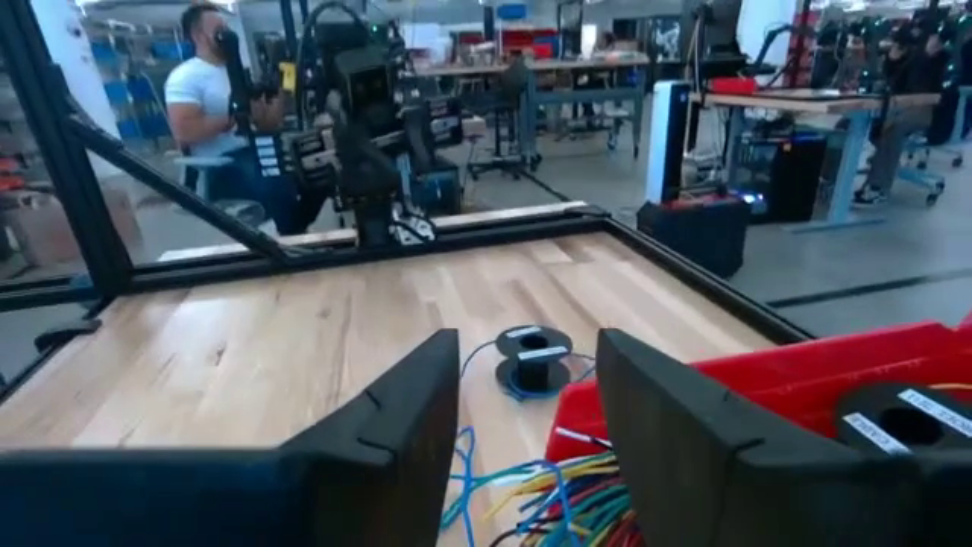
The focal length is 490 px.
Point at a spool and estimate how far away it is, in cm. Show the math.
Location: (535, 347)
Edge pixels: (533, 325), (533, 394)
Size in pixels = 394 - 325 = 69 px
Real size ~ 6.1 cm
Distance from the camera = focal length * real size / size in pixels = 490 * 6.1 / 69 = 43.3 cm
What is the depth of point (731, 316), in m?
0.507
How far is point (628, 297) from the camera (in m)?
0.556
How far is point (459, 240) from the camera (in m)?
0.713
